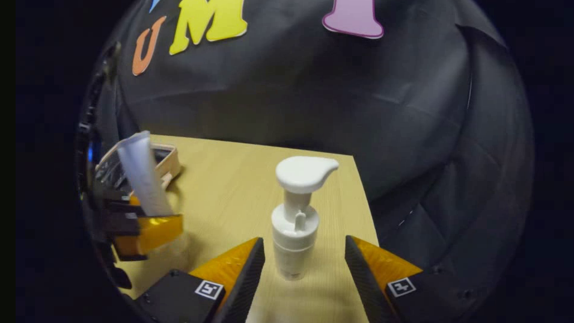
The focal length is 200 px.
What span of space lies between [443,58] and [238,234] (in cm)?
80.4

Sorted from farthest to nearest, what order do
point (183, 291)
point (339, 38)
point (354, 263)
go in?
point (339, 38)
point (354, 263)
point (183, 291)

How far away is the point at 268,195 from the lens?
45.1 centimetres

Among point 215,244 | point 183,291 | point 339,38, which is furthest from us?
point 339,38

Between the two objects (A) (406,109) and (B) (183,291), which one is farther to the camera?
(A) (406,109)

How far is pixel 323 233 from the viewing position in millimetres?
344

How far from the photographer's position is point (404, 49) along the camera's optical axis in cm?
42.6

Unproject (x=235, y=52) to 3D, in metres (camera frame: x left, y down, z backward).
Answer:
(0.164, -0.383, -0.511)

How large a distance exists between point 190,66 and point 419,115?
797 mm

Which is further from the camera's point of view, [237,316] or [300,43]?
[300,43]

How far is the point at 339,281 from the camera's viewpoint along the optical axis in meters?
0.247

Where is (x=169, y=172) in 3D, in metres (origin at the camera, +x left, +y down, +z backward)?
(0.311, 0.026, -0.455)

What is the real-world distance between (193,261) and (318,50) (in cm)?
64.0

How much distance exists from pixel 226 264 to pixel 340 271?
0.239 metres

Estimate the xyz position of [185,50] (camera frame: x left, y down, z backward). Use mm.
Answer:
(362, -444, -516)

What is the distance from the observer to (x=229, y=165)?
1.858 feet

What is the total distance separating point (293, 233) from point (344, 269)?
18.8 centimetres

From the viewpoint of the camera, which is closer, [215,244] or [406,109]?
[215,244]

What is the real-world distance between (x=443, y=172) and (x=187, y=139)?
1016 mm

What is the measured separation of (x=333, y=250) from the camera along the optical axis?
30.7 centimetres

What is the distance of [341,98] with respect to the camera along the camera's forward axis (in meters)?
0.553

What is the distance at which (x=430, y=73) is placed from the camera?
44.3 cm

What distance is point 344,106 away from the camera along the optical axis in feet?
1.848
